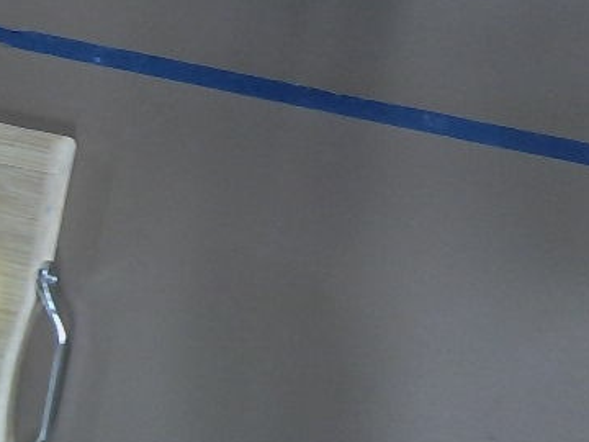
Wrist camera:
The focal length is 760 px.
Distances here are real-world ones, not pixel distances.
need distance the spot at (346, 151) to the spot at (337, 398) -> That's roughly 119 millimeters.
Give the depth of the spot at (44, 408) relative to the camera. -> About 384 millimeters from the camera.
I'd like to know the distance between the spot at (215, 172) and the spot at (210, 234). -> approx 30 millimeters
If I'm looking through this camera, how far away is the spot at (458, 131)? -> Roughly 351 millimeters from the viewpoint.
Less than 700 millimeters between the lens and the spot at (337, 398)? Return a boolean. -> true
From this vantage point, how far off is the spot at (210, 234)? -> It's roughly 370 millimeters from the lens.
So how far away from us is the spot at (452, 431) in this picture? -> It's roughly 362 millimeters from the lens.
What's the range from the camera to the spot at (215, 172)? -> Its depth is about 367 millimeters.
